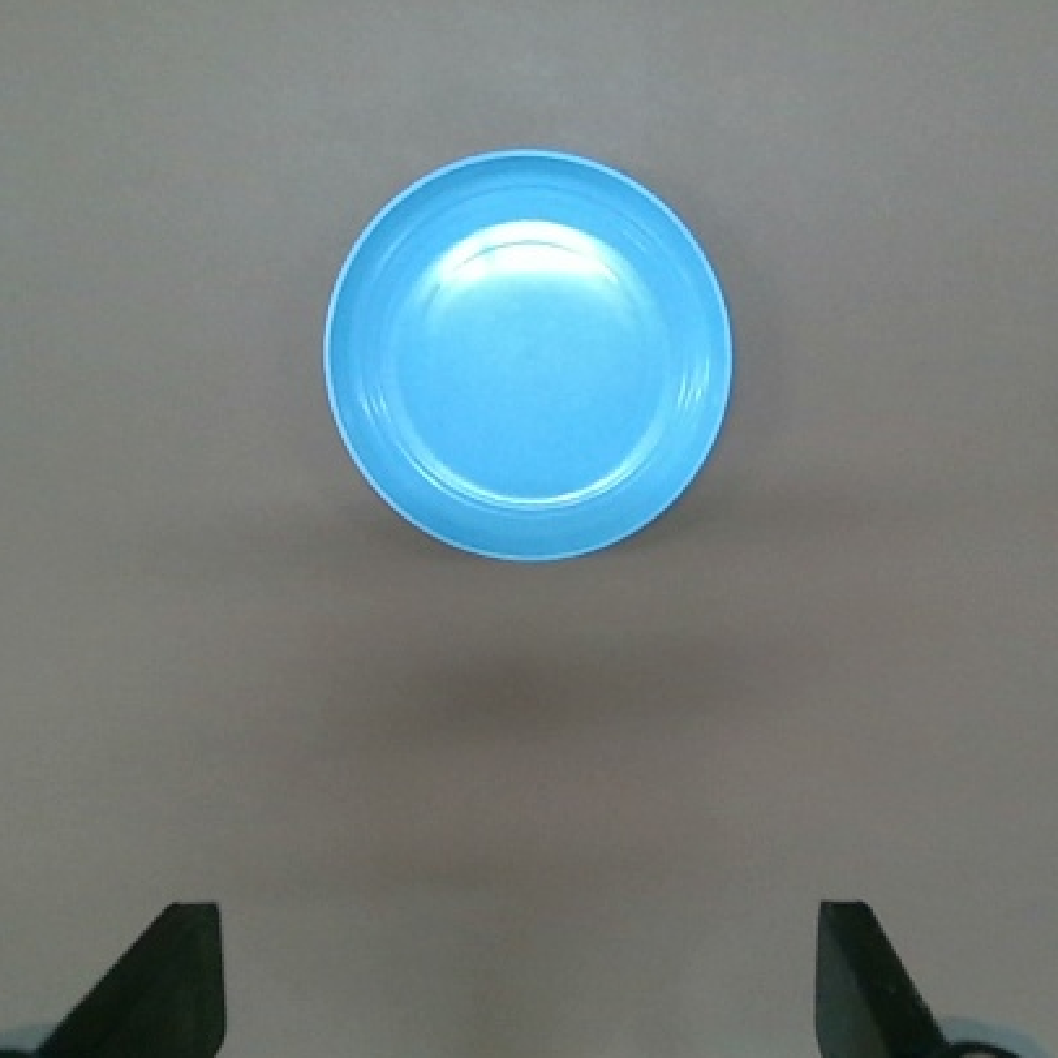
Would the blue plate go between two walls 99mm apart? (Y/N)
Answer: N.
